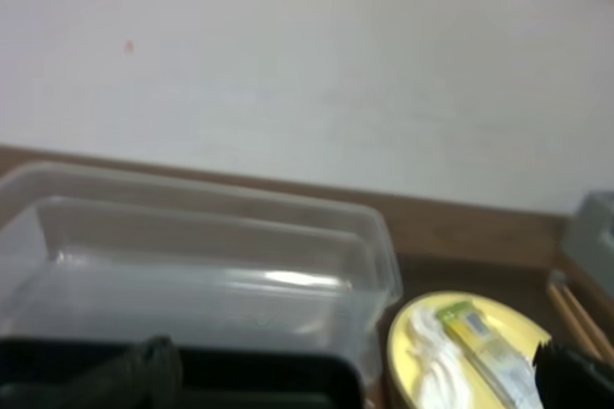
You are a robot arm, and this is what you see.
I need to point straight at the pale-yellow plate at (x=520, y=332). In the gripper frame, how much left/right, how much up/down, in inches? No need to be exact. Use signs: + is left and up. [-7, -8]
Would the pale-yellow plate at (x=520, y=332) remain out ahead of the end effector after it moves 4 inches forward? Yes.
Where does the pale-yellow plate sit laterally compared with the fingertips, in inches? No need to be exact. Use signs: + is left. -7
